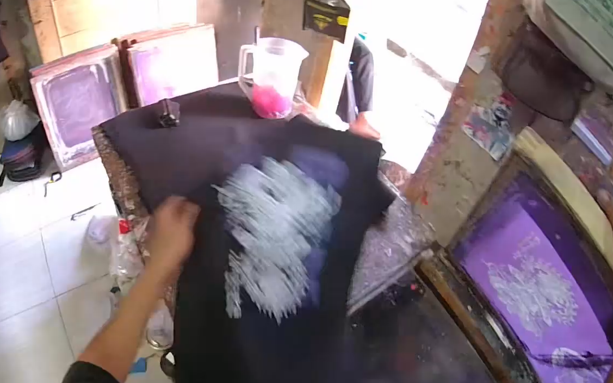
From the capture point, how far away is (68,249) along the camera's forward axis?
3.585 feet

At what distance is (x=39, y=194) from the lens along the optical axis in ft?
4.068

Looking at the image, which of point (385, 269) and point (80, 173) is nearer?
point (385, 269)

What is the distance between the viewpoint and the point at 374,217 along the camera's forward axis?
75.7 cm

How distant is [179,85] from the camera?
1.530 meters

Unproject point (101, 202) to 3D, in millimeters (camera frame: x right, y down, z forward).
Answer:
(-897, 36, 1277)

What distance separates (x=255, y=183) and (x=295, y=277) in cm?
17.5

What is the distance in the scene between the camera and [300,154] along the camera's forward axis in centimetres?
56.3

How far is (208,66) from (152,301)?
4.865 ft

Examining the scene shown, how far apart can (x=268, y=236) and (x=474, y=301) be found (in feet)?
1.674

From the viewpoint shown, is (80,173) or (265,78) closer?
(265,78)

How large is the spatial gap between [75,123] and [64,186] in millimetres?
327

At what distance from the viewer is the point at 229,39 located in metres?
1.857

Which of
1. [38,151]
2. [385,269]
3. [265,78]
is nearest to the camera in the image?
[385,269]

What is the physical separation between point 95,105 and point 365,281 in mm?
1477

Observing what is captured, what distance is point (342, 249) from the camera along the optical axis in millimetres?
623

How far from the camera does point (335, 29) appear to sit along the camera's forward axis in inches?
34.47

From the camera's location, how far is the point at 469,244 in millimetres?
565

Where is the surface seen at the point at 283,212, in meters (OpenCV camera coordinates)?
(-0.040, 0.036, 0.567)

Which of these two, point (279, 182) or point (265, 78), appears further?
point (265, 78)

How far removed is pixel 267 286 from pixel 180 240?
159mm

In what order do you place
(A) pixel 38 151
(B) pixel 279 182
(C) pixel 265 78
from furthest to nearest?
(A) pixel 38 151 > (C) pixel 265 78 > (B) pixel 279 182

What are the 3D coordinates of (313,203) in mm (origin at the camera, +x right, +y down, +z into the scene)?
(12, 20, 577)
